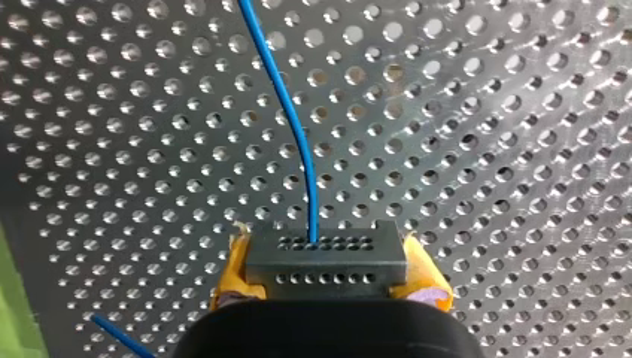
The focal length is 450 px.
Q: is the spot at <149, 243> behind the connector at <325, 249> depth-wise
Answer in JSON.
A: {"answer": true}
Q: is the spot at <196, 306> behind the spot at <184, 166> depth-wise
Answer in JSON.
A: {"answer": true}
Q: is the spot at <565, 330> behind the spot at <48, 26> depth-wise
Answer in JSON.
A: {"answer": true}
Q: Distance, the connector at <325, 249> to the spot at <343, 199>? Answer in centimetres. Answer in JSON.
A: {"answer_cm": 15}
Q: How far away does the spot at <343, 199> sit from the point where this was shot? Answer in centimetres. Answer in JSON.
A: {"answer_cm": 27}
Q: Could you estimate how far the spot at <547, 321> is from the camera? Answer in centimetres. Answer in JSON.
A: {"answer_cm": 29}
